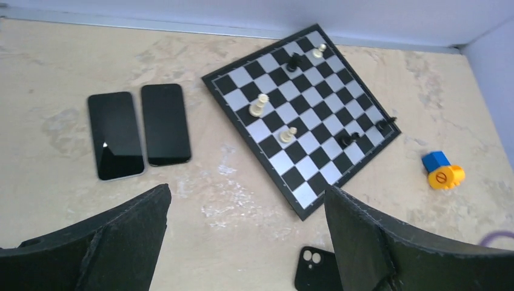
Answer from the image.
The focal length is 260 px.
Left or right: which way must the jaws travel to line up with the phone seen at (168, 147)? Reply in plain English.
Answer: Going by the photo, left.
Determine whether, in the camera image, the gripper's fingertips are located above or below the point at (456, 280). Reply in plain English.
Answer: In the camera image, the gripper's fingertips are above the point at (456, 280).
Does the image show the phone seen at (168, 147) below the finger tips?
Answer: No.
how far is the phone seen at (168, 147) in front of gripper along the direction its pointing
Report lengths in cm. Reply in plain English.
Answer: Close to 21.1 cm.
